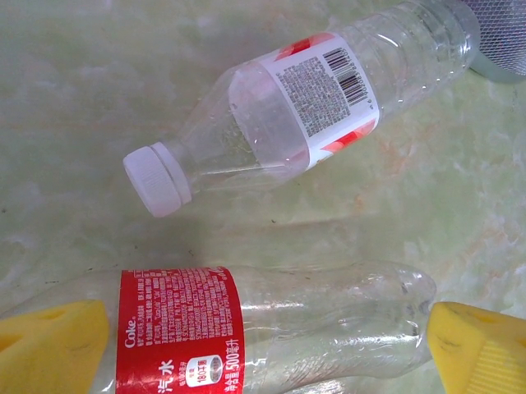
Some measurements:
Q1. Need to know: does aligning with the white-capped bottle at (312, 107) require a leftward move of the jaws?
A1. No.

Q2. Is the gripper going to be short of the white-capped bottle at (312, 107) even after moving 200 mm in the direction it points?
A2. No.

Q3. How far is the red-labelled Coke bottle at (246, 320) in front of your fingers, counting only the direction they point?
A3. 0.018 m.

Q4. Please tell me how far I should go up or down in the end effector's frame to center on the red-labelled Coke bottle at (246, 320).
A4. 0.032 m down.

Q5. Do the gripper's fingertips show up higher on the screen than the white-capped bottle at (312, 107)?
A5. No.

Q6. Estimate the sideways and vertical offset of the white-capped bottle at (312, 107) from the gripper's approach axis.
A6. 0.020 m right, 0.036 m up.

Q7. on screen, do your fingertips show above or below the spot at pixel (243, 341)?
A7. Above.

